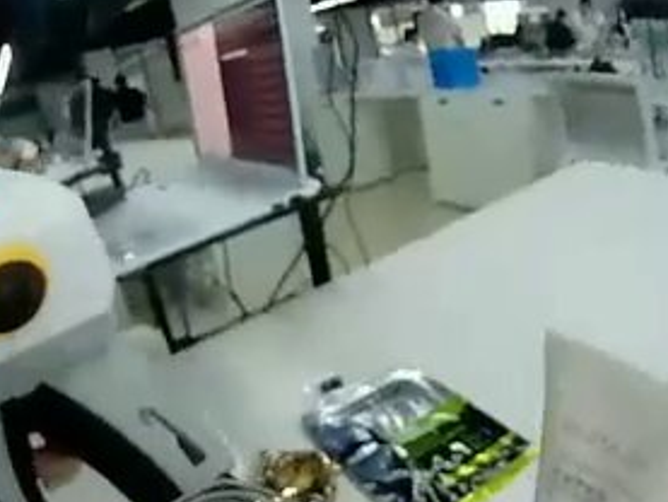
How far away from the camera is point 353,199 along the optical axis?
3.646 m

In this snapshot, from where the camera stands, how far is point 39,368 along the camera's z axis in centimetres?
12.9

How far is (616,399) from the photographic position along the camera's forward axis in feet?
0.411

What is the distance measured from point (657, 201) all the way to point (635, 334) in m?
0.460

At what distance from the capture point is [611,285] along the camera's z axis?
53.7 cm

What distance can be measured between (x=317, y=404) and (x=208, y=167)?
1.683 feet

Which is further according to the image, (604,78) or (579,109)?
(579,109)

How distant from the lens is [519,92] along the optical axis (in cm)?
245.2

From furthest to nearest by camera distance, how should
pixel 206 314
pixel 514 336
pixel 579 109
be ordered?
pixel 206 314, pixel 579 109, pixel 514 336

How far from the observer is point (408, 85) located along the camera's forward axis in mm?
3180

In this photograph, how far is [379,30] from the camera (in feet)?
16.569

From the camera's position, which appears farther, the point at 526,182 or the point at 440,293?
the point at 526,182

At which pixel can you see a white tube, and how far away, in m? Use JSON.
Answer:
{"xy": [594, 467], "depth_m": 0.133}

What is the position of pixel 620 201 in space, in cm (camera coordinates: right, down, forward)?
(50.6, -9.5, 79.3)

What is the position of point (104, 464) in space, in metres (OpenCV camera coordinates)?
(-0.072, 0.068, 0.141)

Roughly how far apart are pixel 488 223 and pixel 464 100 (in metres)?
2.082

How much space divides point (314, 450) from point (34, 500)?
11.15 inches

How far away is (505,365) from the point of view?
439mm
